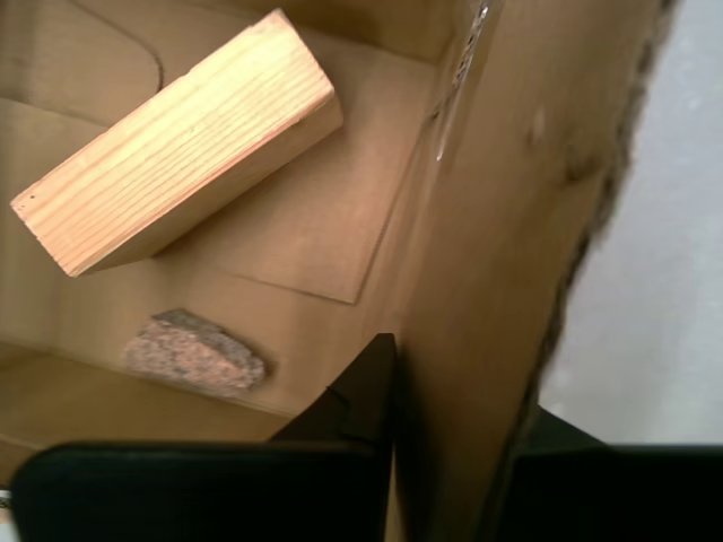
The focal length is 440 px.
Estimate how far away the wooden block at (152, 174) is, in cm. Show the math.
Actual size ~ 12.2 cm
Edge pixels: (46, 248), (316, 62)
Size in the image = sqrt((316 - 46)**2 + (248 - 62)**2) = 328 px
Distance = focal length * actual size / size in the image = 440 * 12.2 / 328 = 16.4 cm
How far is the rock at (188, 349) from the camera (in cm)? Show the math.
Actual size ~ 6.2 cm
Edge pixels: (138, 335), (265, 372)
Size in the image = sqrt((265 - 138)**2 + (372 - 335)**2) = 132 px
Distance = focal length * actual size / size in the image = 440 * 6.2 / 132 = 20.7 cm
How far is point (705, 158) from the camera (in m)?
0.21
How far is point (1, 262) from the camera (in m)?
0.21
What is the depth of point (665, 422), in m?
0.23
